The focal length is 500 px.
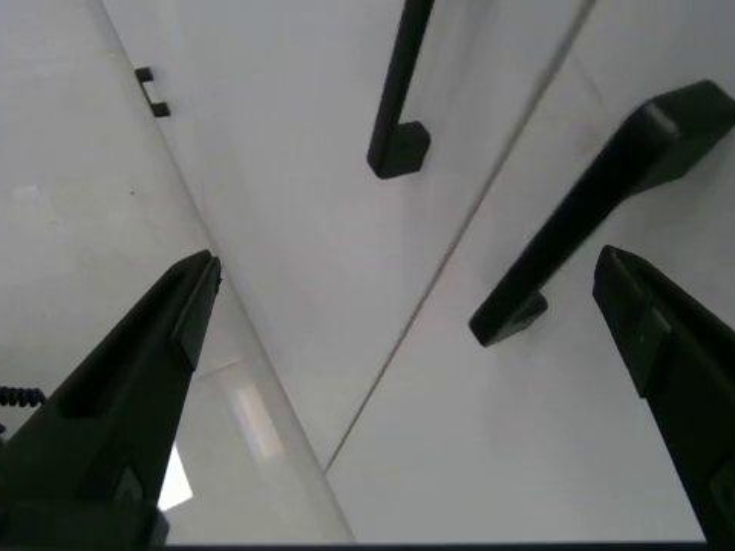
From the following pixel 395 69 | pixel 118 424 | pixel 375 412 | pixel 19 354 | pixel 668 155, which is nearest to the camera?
pixel 118 424

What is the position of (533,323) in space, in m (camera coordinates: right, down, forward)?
(0.061, 0.018, 0.184)

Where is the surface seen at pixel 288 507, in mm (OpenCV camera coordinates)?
(-102, 298, 640)

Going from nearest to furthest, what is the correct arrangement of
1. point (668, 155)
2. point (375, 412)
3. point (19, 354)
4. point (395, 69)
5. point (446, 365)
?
point (668, 155) → point (395, 69) → point (446, 365) → point (375, 412) → point (19, 354)

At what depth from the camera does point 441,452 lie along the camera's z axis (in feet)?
0.968

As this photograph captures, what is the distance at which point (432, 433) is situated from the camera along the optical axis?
0.298 meters

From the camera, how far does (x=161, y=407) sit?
0.298 feet

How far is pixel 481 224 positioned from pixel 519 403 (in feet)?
0.253

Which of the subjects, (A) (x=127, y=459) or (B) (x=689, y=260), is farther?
(B) (x=689, y=260)

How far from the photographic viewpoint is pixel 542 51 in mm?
140

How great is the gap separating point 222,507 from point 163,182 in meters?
0.503

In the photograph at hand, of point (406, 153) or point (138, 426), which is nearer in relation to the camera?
point (138, 426)

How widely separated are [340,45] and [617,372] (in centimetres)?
19.8

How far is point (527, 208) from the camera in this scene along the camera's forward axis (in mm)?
166

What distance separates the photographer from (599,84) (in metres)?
0.128

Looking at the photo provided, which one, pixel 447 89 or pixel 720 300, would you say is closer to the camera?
pixel 720 300

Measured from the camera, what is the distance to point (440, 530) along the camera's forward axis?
0.350m

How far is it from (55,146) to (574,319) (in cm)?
93.1

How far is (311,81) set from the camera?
0.299 m

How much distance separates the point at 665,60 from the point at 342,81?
0.584ft

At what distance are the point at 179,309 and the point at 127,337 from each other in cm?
1.1

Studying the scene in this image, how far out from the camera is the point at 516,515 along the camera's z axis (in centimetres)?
23.9

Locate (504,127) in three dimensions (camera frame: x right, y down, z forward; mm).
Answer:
(44, -48, 163)
